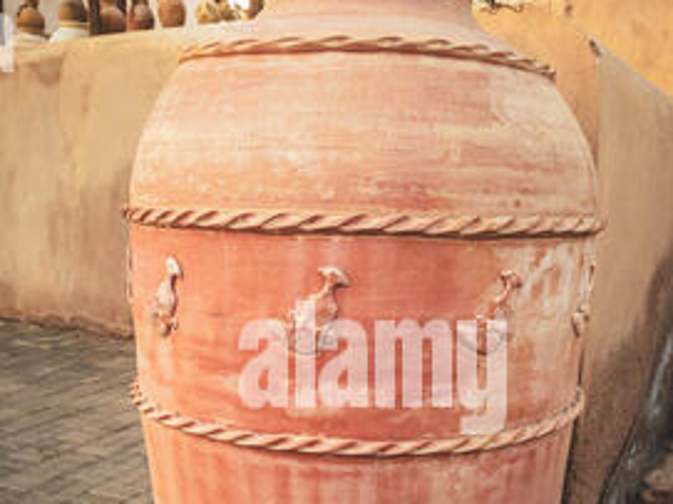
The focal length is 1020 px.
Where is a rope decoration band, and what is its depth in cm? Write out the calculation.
Location: (363, 224)
Edge pixels: (125, 214), (602, 229)
Size in the image = √((602 - 125)² + (229 - 214)²) = 477 px
Real size ≈ 65.0 cm
Distance from the camera = focal length · real size / size in the image = 1020 · 65.0 / 477 = 139.0 cm
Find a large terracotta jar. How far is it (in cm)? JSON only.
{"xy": [391, 485], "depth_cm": 148.8}
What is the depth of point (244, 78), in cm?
144.9
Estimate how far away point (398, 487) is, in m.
1.490
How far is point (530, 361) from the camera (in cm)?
152.5
